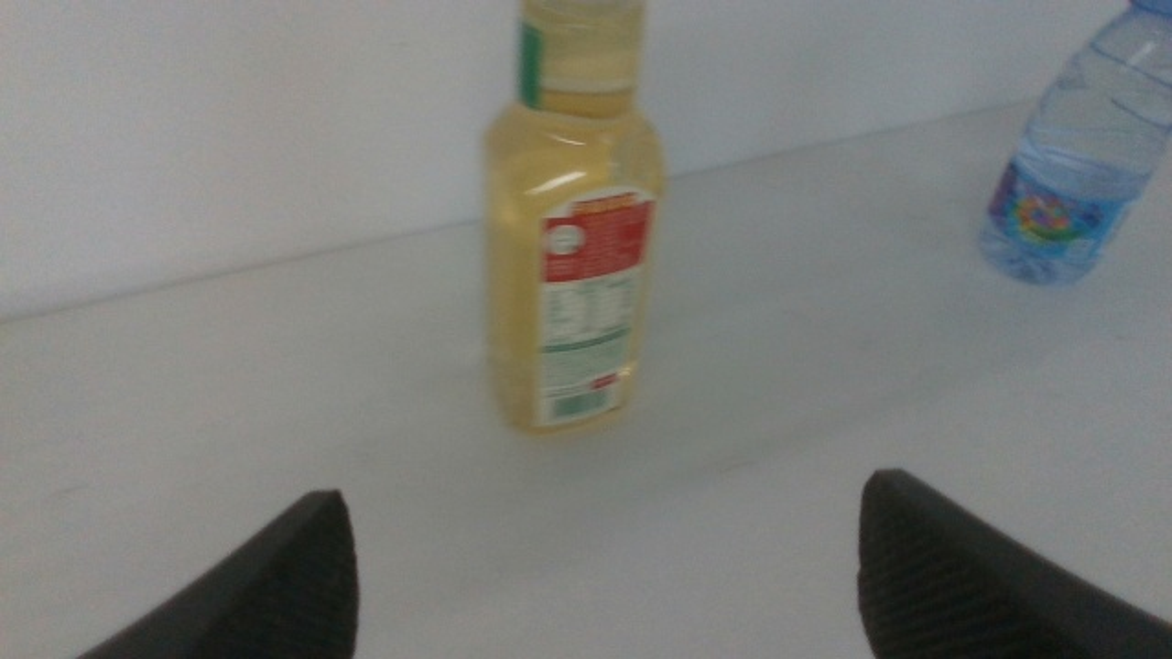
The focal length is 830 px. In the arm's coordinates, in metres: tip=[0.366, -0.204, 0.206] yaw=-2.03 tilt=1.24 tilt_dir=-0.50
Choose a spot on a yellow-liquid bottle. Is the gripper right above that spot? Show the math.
Yellow-liquid bottle: at (570, 238)
Spot straight below the gripper: below the picture
Offset right in the picture: about -0.002 m
Offset up in the picture: about 0.178 m
Picture right, in the arm's axes = (cos(yaw), sin(yaw)) = (cos(-2.03), sin(-2.03)) = (-0.443, -0.896)
Picture up, in the arm's axes = (-sin(yaw), cos(yaw)) = (0.896, -0.443)
Move = offset right * picture right + offset up * picture up = -0.002 * (-0.443, -0.896) + 0.178 * (0.896, -0.443) = (0.160, -0.077) m
New position = tip + move = (0.366, -0.204) + (0.160, -0.077) = (0.526, -0.281) m
Distance to move = sqrt(0.160^2 + (-0.077)^2) = 0.178 m
Lined up (within 0.02 m)? 0.178 >= 0.02, so no
